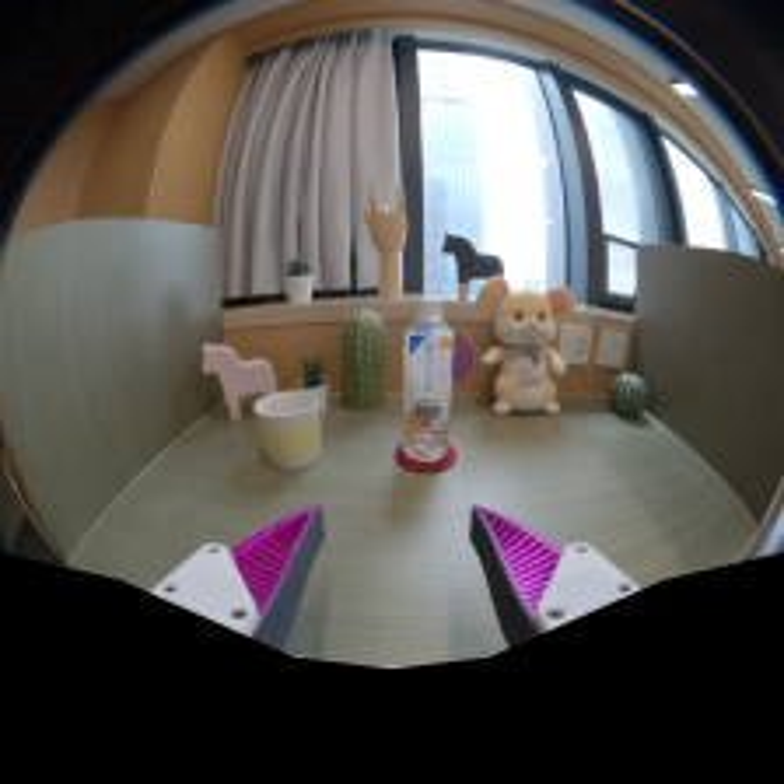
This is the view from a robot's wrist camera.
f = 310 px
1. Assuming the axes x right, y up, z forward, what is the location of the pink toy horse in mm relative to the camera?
[-286, 28, 522]
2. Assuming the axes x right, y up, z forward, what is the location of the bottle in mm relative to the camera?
[42, 54, 353]
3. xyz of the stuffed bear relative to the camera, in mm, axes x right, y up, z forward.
[233, 127, 504]
